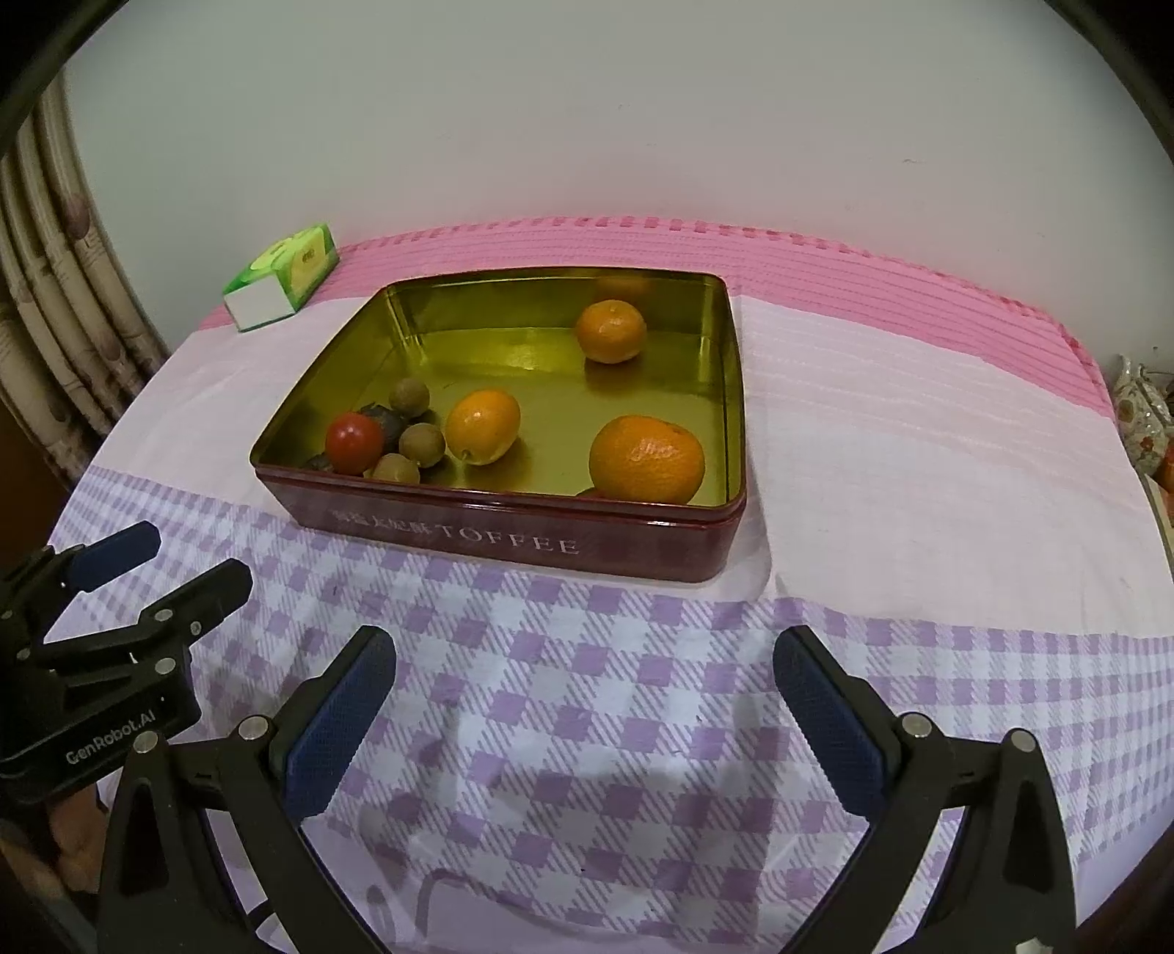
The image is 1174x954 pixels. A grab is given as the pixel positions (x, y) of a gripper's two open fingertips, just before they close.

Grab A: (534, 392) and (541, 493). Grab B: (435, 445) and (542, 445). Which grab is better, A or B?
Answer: B

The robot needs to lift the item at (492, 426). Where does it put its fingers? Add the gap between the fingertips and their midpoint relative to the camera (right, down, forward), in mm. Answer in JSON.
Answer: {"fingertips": [[412, 459], [566, 420]], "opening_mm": 85, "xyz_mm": [-50, -31, 232]}

